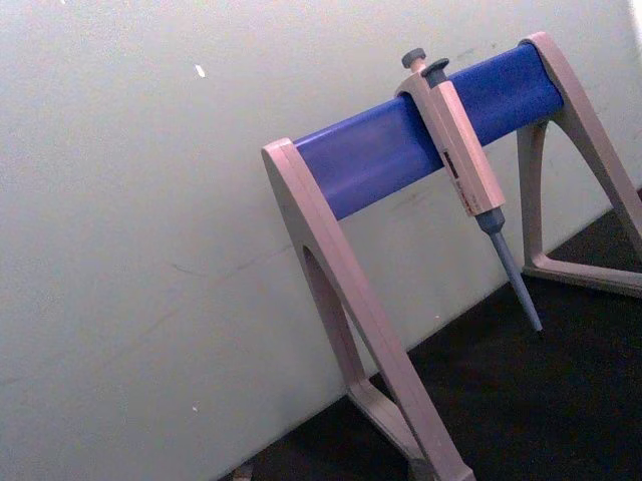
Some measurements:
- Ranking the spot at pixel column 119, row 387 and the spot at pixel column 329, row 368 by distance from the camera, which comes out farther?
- The spot at pixel column 329, row 368.
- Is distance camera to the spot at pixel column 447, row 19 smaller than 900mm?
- Yep.
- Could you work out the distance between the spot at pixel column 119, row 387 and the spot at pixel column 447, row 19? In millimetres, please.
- 486mm.
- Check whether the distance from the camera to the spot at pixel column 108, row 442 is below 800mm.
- Yep.
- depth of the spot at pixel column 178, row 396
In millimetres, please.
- 385mm.
